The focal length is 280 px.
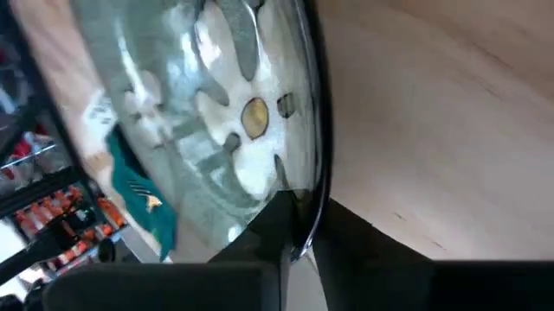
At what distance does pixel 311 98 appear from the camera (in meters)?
0.10

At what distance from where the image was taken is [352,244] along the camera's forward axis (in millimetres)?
65

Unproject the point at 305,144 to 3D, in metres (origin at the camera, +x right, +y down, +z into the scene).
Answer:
(0.011, -0.004, 0.102)

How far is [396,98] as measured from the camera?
9.3cm

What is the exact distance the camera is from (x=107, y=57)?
0.18 metres

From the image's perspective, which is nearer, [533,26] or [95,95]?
[533,26]

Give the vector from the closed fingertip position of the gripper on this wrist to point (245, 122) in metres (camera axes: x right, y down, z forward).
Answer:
(-0.024, -0.035, 0.025)

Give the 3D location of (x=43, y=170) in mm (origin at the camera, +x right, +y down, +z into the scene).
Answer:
(-502, 31, 604)

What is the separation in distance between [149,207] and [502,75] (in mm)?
355

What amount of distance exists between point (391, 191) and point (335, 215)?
0.143 feet

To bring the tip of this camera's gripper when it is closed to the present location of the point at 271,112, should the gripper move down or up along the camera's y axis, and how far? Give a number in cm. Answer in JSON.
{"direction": "up", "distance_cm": 3.7}

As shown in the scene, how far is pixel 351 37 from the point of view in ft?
0.30

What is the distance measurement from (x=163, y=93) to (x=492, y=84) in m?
0.16

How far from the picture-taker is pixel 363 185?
121mm

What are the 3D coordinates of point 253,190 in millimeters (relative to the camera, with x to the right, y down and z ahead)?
(-11, 18, 153)

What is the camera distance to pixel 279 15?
0.316 feet

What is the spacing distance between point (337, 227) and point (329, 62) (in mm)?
61

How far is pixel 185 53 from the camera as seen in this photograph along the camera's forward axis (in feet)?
0.46

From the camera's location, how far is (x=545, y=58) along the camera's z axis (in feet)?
0.21

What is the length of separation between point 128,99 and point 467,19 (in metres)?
0.19

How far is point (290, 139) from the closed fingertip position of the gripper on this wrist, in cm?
2.6

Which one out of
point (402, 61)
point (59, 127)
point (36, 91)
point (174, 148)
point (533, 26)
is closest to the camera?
point (533, 26)

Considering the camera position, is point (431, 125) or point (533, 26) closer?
point (533, 26)

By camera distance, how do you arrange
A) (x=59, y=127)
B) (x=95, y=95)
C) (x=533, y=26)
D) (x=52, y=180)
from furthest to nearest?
(x=52, y=180) → (x=59, y=127) → (x=95, y=95) → (x=533, y=26)

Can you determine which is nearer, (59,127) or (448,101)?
(448,101)

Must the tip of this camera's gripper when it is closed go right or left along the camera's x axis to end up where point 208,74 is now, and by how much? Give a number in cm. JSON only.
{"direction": "left", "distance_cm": 4.3}

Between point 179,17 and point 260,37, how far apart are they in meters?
0.05
